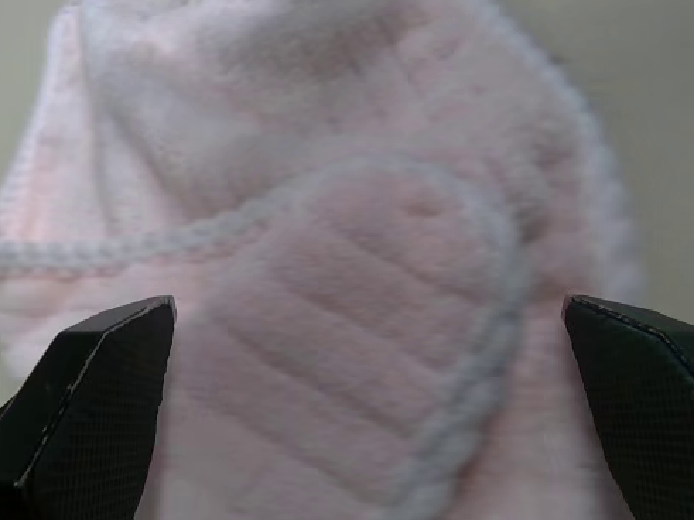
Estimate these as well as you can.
**Question:** Which is further off, the surface at 445,112 or the surface at 656,358?
**Answer:** The surface at 445,112

**Question:** Report the depth value at the surface at 289,455. Roughly is fine.
**Answer:** 9 centimeters

**Question:** How far is the surface at 628,269 from me, looking through this camera? Roughly is fine.
**Answer:** 11 centimeters

**Question:** Which has the larger distance to the camera, the surface at 635,513 or the surface at 625,229?
**Answer:** The surface at 625,229

**Question:** How far back from the lens is the surface at 331,394? Roughly is fine.
**Answer:** 10 centimeters

**Question:** Distance from the surface at 289,455 to the surface at 628,269? Roughly is fine.
**Answer:** 7 centimeters

**Question:** Now find how far the surface at 625,229 is from the surface at 635,513. Roughly is fine.
**Answer:** 5 centimeters

